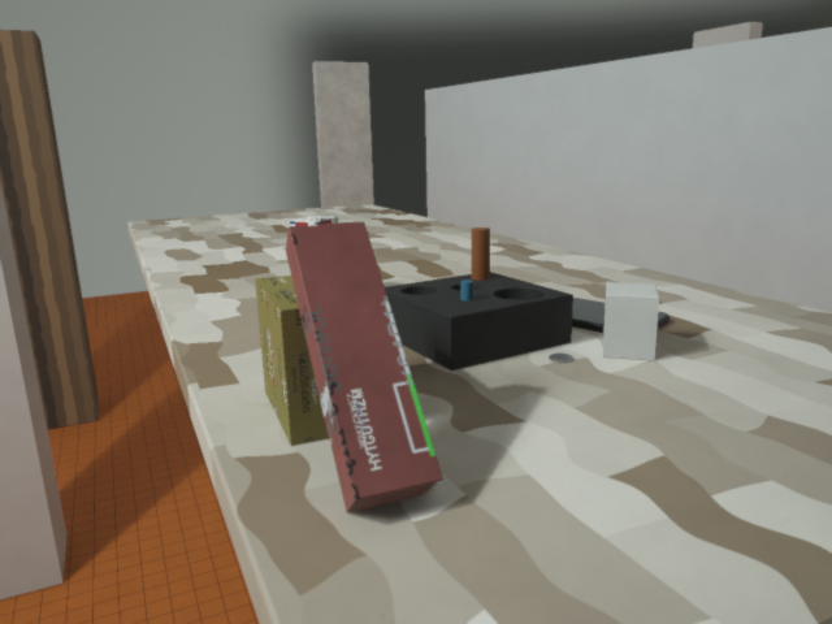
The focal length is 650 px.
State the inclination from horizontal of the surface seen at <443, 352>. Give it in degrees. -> Roughly 90°.
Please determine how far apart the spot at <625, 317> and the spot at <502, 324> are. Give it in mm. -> Roughly 95 mm.
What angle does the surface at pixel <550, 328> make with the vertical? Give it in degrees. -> Roughly 0°.
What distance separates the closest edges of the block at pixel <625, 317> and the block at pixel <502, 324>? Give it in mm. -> Roughly 26 mm.
